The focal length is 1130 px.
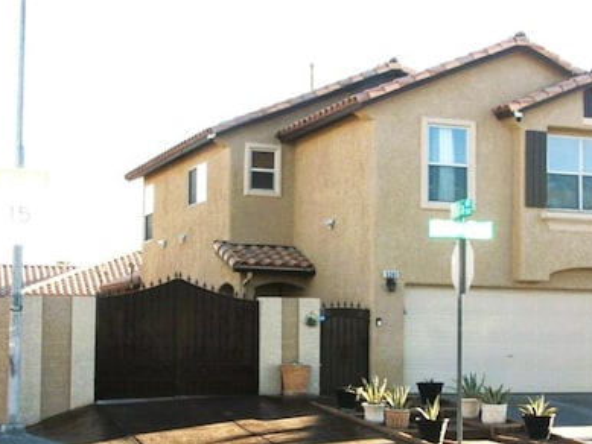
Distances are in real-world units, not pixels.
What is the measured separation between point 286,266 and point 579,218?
652cm

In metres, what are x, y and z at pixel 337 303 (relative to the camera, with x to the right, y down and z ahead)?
(0.86, 1.71, 23.73)

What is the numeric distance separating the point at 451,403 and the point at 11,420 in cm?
779

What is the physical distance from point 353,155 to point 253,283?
13.5 feet

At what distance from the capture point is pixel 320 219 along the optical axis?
2537 centimetres

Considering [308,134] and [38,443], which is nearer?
[38,443]

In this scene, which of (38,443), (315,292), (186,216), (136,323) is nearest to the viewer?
(38,443)

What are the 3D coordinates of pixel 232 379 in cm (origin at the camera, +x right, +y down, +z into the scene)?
(-121, 299, 2155)

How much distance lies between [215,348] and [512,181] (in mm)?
7055

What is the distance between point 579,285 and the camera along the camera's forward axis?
23774 millimetres

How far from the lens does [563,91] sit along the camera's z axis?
23059 mm

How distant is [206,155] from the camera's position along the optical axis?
29009 mm

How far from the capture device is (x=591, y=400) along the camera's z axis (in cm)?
2246

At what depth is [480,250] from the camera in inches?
907

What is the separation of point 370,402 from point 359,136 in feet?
21.5

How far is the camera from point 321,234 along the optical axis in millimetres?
25248

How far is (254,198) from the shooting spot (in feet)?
88.3

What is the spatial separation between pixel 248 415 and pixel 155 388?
8.55 ft

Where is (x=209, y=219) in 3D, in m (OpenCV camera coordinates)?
(-2.16, -0.06, 28.39)

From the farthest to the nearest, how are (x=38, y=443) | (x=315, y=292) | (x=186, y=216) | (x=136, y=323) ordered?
(x=186, y=216) > (x=315, y=292) > (x=136, y=323) > (x=38, y=443)

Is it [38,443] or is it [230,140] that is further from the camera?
[230,140]

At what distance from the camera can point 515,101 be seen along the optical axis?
906 inches

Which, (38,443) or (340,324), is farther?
(340,324)
